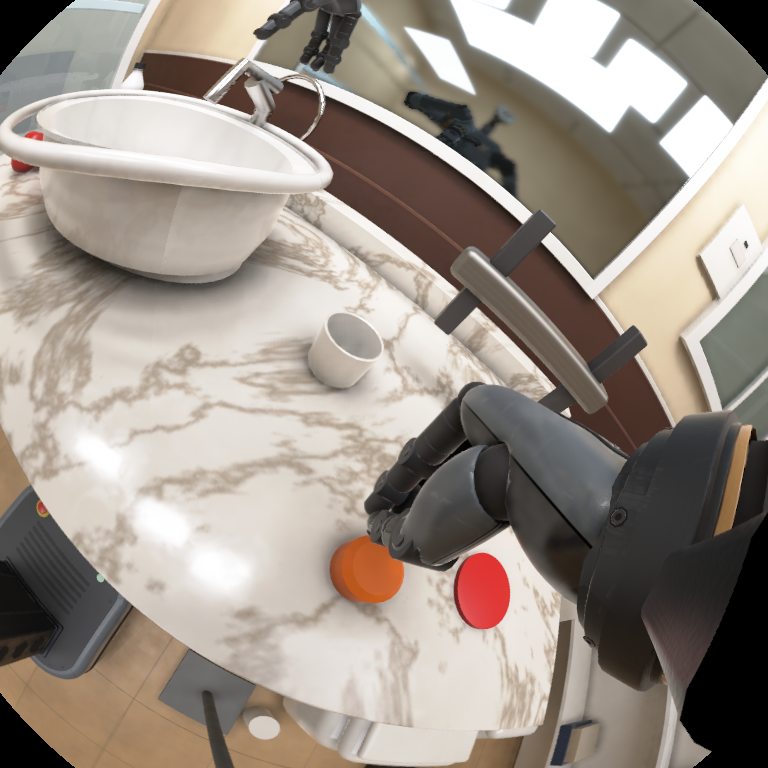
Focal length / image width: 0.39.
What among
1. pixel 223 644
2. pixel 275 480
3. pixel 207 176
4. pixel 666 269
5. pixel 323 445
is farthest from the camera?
pixel 666 269

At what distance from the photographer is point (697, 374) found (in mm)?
550

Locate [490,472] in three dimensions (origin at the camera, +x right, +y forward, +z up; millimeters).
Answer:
(30, 78, -25)

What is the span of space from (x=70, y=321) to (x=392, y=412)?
36.8cm

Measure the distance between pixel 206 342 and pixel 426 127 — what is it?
26.53 inches

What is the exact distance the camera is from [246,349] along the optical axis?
27.8cm

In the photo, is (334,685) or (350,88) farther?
(350,88)

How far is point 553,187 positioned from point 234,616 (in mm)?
852

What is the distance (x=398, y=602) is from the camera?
20.6 centimetres

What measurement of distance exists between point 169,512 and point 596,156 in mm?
910

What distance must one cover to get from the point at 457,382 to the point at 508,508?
42.2cm

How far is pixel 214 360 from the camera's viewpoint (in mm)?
248

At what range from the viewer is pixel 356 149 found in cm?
59.3

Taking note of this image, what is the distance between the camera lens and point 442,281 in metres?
0.57

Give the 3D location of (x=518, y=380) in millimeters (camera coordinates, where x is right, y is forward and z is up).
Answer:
(284, 584, 7)

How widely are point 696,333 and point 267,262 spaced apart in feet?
3.43

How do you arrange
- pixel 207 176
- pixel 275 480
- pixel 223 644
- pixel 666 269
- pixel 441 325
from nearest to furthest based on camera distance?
pixel 223 644, pixel 207 176, pixel 275 480, pixel 441 325, pixel 666 269

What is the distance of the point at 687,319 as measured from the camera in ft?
1.67

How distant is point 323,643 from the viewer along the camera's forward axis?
0.15 m

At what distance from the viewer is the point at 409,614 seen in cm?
20.3

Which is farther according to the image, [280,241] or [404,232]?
[404,232]

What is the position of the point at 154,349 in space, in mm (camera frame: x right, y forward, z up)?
(-209, 213, 31)

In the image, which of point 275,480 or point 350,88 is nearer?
point 275,480
